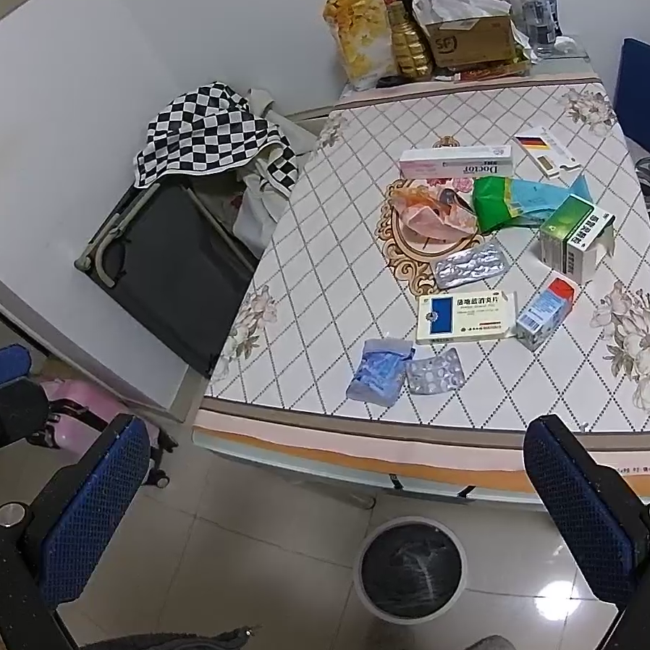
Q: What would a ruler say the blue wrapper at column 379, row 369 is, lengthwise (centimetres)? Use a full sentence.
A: From one end to the other, the blue wrapper at column 379, row 369 is roughly 9.1 cm.
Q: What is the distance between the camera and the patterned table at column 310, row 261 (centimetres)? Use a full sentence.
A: The range from the camera to the patterned table at column 310, row 261 is 76.7 cm.
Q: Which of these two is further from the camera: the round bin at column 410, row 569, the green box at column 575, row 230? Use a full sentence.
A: Looking at the round bin at column 410, row 569 and the green box at column 575, row 230, the one further back is the round bin.
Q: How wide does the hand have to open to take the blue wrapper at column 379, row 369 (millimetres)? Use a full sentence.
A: A grasp on the blue wrapper at column 379, row 369 requires a jaw opening of about 63 mm.
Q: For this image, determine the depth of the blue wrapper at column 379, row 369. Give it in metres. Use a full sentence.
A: The depth of the blue wrapper at column 379, row 369 is 0.567 m.
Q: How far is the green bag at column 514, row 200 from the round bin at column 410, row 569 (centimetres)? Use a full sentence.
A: A string stretched from the green bag at column 514, row 200 to the round bin at column 410, row 569 would measure 88.7 cm.
